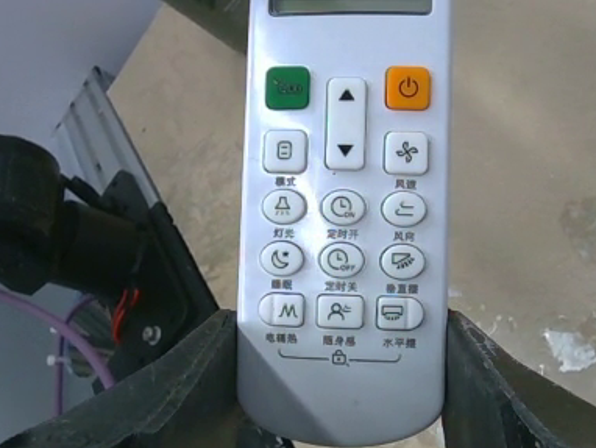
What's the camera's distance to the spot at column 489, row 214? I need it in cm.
Around 28.9 cm.
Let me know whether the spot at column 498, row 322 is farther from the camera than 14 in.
no
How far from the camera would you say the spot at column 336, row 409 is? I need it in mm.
Its depth is about 131 mm.
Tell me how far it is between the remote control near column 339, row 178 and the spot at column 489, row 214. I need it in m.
Approximately 0.176 m.
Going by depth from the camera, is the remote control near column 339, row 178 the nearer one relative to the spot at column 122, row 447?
no
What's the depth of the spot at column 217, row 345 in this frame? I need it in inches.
The depth is 4.6 in.
